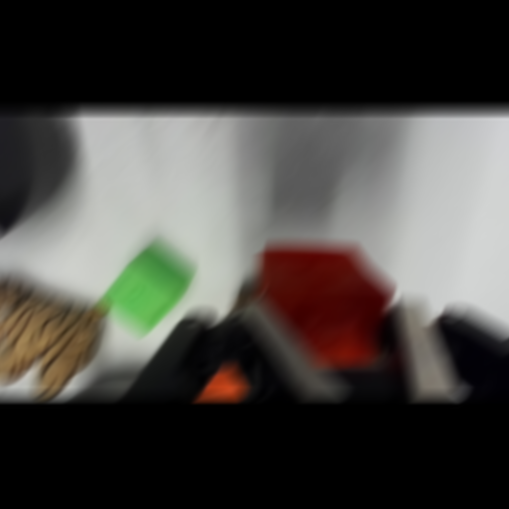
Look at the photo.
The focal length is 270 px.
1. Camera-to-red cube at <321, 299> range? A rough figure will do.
around 12 cm
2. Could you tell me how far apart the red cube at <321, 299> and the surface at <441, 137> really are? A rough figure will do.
around 22 cm
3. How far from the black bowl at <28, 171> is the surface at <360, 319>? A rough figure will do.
around 24 cm
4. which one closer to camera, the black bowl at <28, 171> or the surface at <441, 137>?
the black bowl at <28, 171>
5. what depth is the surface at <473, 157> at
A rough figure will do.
around 25 cm
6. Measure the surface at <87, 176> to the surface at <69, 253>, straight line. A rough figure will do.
around 9 cm
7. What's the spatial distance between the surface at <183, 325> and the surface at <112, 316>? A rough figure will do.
around 25 cm
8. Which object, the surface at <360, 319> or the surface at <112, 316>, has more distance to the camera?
the surface at <112, 316>
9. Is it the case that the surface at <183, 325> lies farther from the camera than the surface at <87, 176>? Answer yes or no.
no
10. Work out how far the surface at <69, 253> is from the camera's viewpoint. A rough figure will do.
around 29 cm
